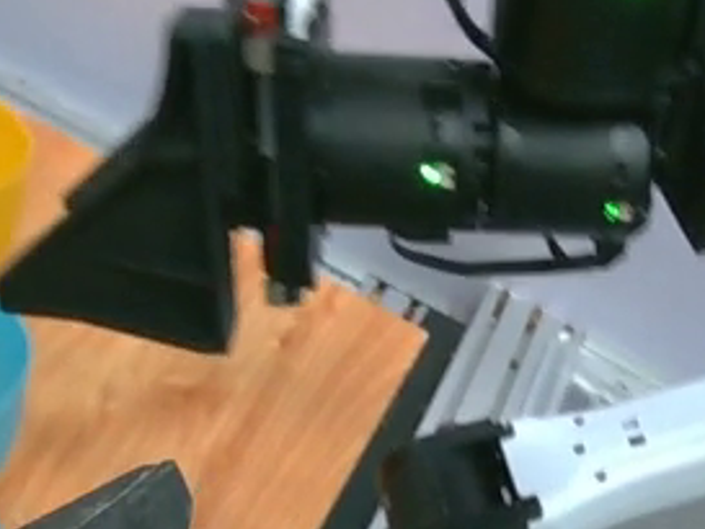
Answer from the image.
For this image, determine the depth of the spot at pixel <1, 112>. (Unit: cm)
54.7 cm, roughly.
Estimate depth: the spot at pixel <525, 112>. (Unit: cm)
The spot at pixel <525, 112> sits about 30.8 cm away.
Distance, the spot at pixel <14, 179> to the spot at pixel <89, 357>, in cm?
About 17.4 cm apart.
